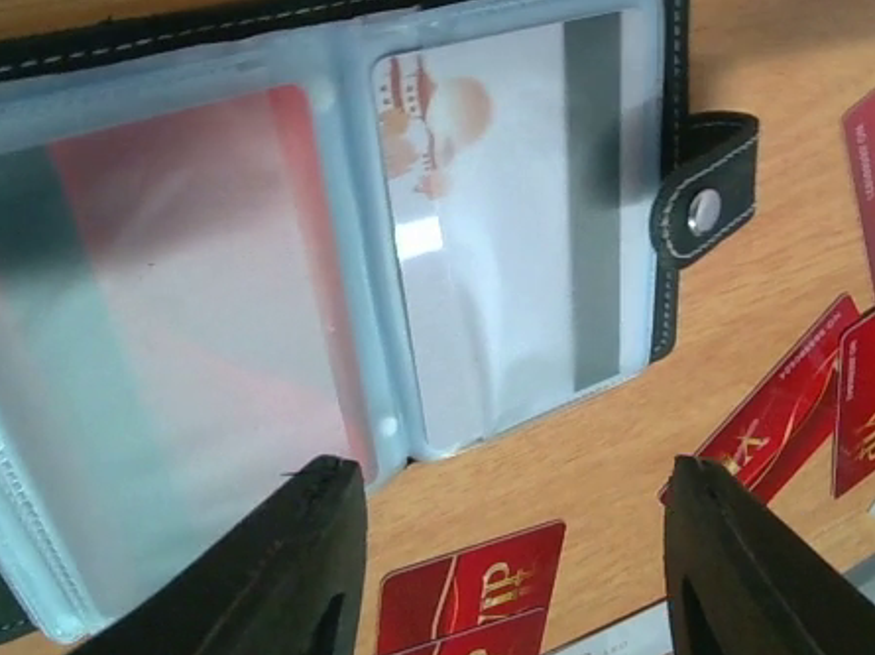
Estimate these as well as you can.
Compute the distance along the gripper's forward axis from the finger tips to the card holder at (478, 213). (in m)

Still 0.058 m.

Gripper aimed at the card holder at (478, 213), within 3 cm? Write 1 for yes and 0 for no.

1

